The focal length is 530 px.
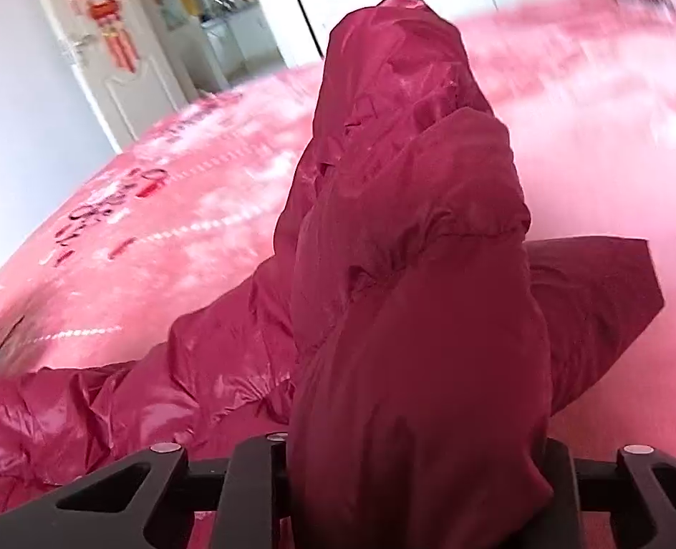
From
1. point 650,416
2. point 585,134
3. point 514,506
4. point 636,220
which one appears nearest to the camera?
point 514,506

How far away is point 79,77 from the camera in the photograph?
7.474 feet

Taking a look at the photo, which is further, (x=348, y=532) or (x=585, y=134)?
(x=585, y=134)

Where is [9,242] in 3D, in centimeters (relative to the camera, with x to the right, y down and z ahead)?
(-138.1, -15.6, 190.8)

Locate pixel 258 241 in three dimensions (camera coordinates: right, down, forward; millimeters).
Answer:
(-82, -34, 537)

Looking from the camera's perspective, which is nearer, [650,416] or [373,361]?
[373,361]

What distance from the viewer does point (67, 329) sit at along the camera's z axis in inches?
22.94

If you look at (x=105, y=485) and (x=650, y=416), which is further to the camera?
(x=650, y=416)

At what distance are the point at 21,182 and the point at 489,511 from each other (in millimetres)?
2419

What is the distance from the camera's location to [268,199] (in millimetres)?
631

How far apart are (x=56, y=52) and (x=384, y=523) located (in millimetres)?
2751

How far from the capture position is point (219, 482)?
0.089 m

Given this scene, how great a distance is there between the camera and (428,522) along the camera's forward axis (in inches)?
2.82

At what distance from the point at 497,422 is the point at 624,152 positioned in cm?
41.1

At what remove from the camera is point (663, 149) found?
0.380 metres

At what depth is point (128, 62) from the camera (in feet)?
8.458

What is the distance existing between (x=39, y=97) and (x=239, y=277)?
2.224 m

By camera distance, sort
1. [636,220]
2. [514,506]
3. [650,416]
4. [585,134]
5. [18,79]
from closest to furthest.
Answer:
[514,506] → [650,416] → [636,220] → [585,134] → [18,79]

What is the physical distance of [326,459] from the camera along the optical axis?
8.5 centimetres

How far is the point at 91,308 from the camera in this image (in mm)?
600

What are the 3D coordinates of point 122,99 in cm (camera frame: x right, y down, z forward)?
(-115.7, -91.5, 252.9)

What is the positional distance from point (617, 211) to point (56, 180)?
2.387 metres
